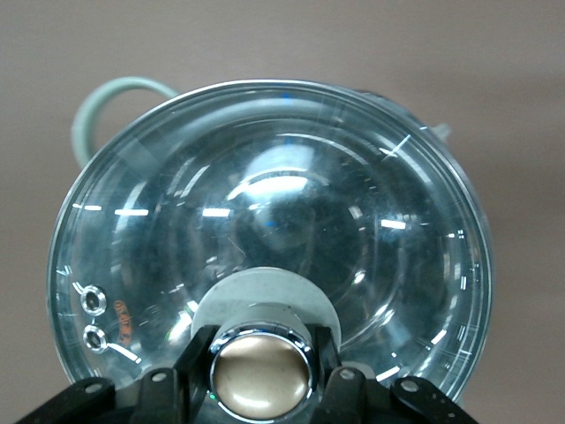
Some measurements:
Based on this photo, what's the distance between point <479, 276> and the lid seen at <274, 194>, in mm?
approximately 116 mm

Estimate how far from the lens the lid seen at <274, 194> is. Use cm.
approximately 18.7 cm

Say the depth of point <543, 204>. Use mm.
approximately 319 mm

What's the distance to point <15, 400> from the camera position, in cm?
approximately 36.4 cm

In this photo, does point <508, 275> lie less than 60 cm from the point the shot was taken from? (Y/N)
Y

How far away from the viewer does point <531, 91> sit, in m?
approximately 0.300 m

